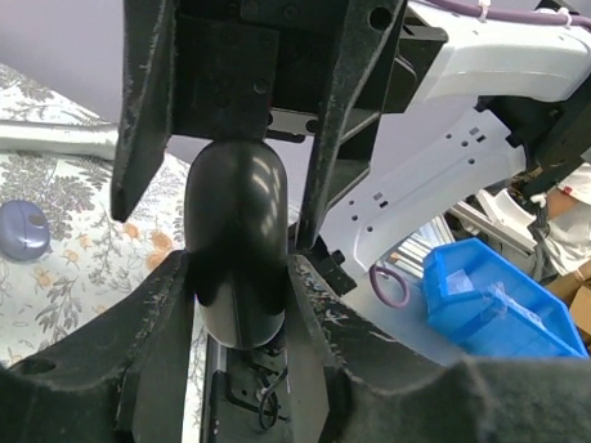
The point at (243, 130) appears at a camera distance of 0.23 m.
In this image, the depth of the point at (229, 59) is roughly 0.21 m.
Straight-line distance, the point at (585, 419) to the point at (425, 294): 0.93 m.
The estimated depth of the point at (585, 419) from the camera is 0.03 m.
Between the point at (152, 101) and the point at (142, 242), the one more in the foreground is the point at (152, 101).
